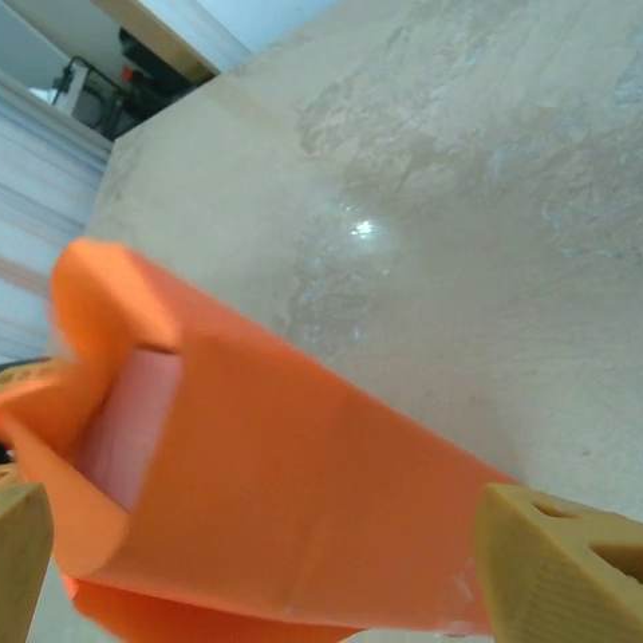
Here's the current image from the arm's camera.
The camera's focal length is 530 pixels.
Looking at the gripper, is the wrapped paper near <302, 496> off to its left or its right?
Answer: right
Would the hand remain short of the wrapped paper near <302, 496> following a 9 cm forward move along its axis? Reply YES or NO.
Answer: NO
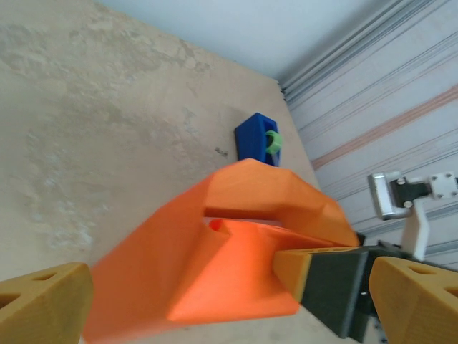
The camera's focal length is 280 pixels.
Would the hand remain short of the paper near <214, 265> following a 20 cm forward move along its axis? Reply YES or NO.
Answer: NO
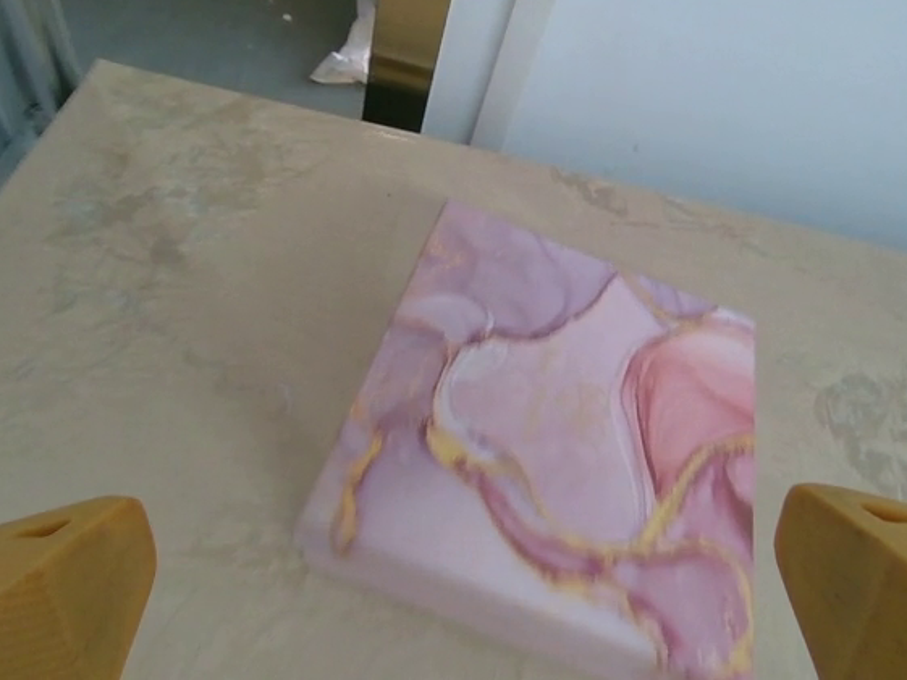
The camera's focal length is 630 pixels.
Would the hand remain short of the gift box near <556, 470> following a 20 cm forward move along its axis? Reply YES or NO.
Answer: NO
